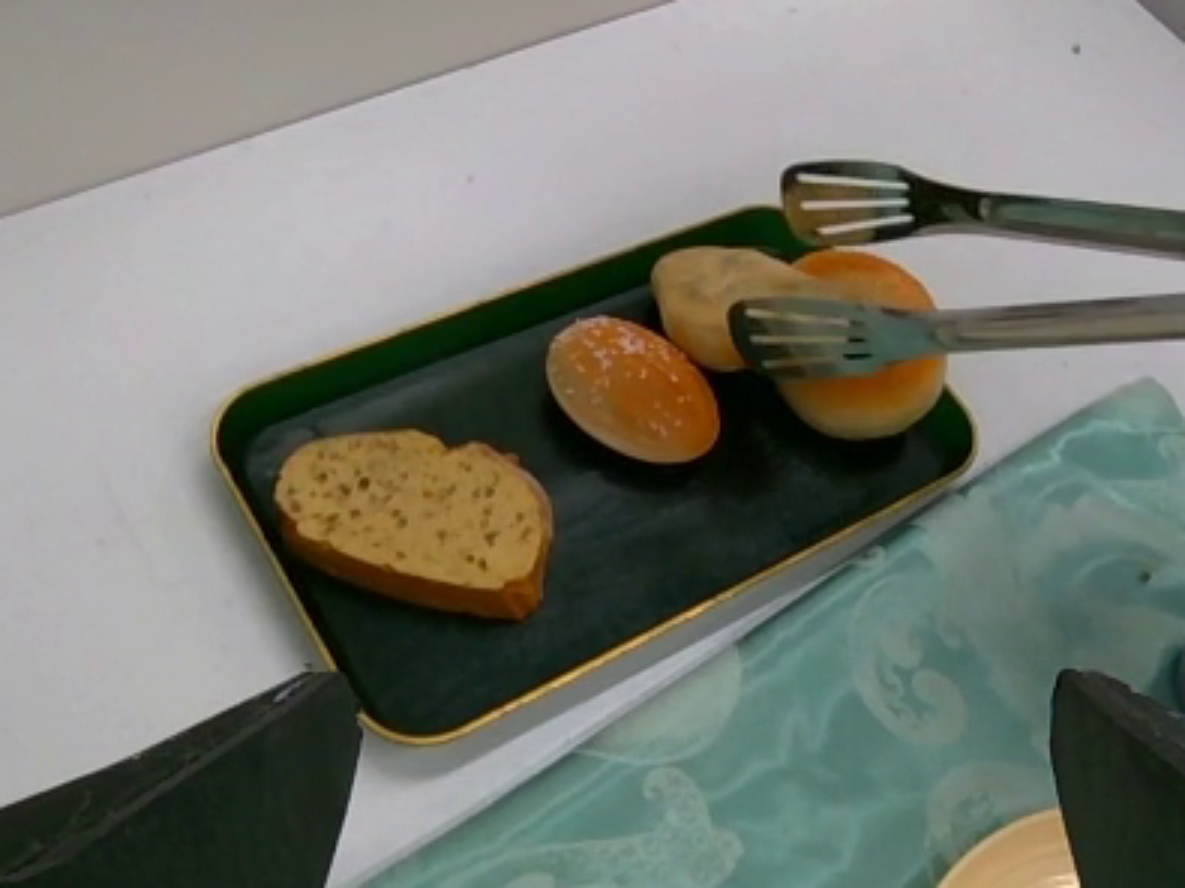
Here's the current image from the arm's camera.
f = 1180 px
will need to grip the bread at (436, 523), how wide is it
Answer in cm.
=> 6.9
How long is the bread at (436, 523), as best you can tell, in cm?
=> 10.9
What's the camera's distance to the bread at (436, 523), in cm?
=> 47.3
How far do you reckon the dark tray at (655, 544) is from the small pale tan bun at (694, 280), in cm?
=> 12.1
